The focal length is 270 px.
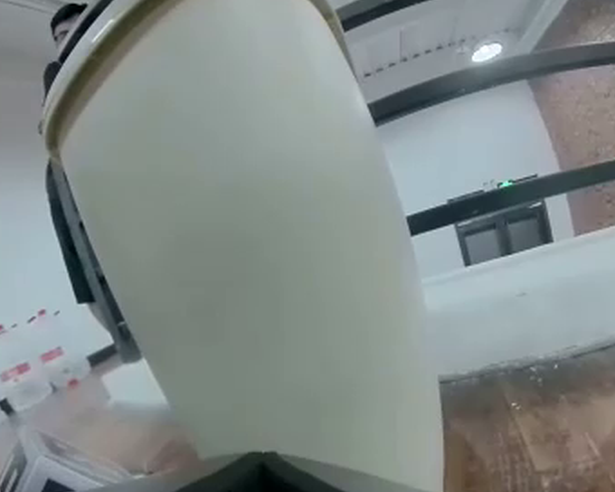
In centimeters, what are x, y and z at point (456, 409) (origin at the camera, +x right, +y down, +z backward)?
(22.7, 22.3, -33.5)

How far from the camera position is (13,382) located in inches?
40.81

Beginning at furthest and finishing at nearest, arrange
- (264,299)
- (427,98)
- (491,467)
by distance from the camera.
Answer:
(427,98) > (491,467) > (264,299)

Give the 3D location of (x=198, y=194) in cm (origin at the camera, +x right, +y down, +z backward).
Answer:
(-5.6, -2.9, -13.9)

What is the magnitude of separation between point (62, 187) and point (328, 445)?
1.128 m

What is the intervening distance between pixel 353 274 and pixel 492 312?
0.381 meters

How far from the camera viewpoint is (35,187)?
1.775m

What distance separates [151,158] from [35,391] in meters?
2.247

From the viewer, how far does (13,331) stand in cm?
119.9

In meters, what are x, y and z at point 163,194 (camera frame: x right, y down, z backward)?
(-0.078, -0.031, -0.141)

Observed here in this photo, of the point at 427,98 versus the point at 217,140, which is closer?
the point at 217,140

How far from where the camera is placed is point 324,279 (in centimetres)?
14.0

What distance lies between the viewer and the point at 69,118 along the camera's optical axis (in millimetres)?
162

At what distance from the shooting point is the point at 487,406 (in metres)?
0.319

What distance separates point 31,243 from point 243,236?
8.583 ft

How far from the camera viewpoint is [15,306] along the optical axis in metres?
1.297

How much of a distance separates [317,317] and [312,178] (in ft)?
0.236

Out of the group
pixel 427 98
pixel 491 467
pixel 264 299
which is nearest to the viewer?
pixel 264 299

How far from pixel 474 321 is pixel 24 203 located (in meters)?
2.947

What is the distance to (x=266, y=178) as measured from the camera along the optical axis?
0.463 ft

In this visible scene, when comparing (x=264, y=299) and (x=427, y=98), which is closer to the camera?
(x=264, y=299)

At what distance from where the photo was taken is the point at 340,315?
0.464ft
